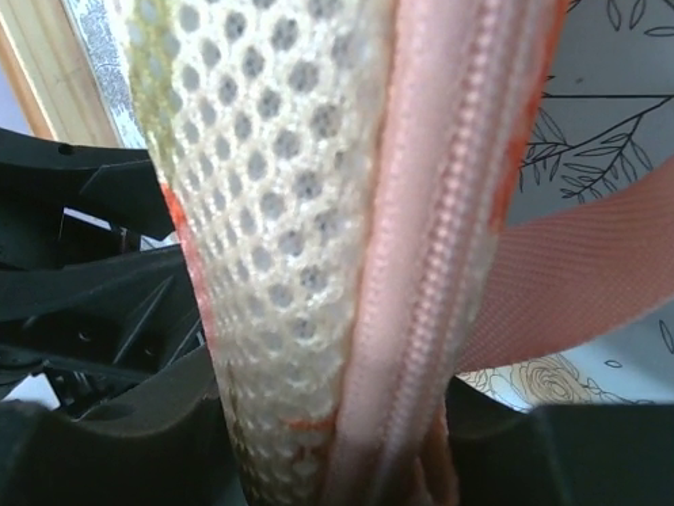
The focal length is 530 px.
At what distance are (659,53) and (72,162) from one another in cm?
21.4

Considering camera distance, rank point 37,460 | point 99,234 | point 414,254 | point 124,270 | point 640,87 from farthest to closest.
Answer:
point 99,234
point 124,270
point 640,87
point 414,254
point 37,460

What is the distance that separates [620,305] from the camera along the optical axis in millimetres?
108

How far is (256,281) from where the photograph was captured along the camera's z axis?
61mm

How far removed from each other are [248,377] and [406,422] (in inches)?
0.81

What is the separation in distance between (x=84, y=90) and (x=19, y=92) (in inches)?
8.70

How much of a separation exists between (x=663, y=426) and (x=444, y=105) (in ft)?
0.100

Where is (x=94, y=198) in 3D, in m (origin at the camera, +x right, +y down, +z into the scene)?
(-0.110, -0.024, 0.235)

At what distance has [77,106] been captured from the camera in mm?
443

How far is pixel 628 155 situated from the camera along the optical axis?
110mm

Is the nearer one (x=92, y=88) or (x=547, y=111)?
(x=547, y=111)

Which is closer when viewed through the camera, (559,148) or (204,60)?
(204,60)

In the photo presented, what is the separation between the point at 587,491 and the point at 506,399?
0.531 feet

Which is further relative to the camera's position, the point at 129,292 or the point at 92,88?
the point at 92,88

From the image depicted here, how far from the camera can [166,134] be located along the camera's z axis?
0.197 feet

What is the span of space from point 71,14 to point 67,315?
32.6 centimetres

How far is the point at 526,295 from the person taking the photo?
11.2 centimetres

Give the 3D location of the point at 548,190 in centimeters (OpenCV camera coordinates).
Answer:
(5.1, -1.5, 13.0)

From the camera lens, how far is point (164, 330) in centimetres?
21.1

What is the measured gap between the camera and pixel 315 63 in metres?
0.048

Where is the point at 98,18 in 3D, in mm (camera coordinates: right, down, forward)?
(-170, -167, 367)

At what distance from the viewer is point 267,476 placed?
0.251 feet

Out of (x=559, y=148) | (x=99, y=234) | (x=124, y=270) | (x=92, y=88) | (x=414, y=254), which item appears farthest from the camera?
(x=92, y=88)
